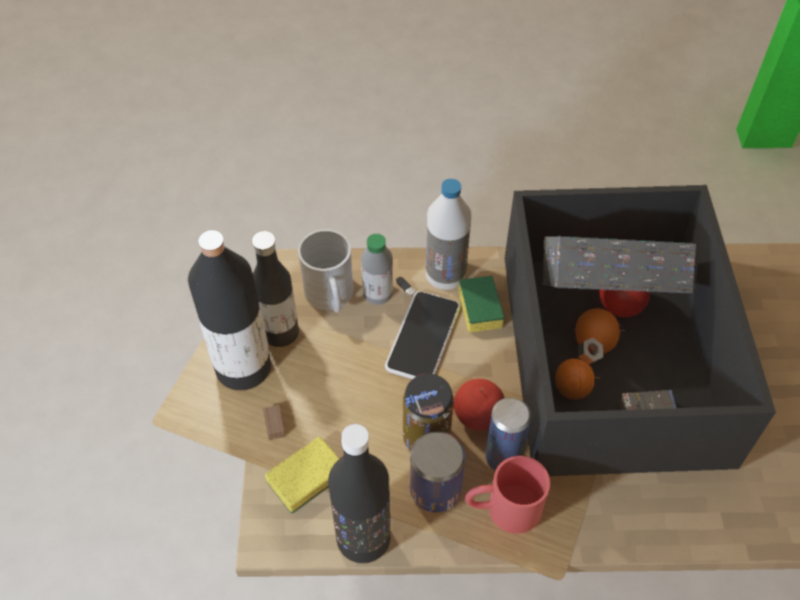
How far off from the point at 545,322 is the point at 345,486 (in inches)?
20.71

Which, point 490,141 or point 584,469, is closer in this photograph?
point 584,469

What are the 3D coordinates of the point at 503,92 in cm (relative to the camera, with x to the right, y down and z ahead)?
(31.2, -62.6, 289.3)

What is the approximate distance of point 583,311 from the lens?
154.9 centimetres

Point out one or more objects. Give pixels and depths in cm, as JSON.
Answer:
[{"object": "sponge", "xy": [481, 304], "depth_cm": 152.5}, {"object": "mug", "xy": [517, 488], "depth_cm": 136.9}]

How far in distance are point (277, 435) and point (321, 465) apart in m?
0.091

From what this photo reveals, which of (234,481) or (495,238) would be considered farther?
(495,238)

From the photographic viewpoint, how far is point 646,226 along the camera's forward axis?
1.544m

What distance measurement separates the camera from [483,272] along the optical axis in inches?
63.00

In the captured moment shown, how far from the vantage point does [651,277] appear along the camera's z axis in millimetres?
1410

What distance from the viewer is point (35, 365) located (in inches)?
91.92

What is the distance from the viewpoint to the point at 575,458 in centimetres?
134.0

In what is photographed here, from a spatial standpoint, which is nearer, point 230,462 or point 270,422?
point 270,422

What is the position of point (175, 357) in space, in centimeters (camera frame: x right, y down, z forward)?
(-54.9, 14.1, 234.8)

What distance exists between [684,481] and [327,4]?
223.8 cm

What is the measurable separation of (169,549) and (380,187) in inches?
44.64

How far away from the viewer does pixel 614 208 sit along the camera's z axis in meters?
1.505

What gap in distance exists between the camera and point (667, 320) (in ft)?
5.049
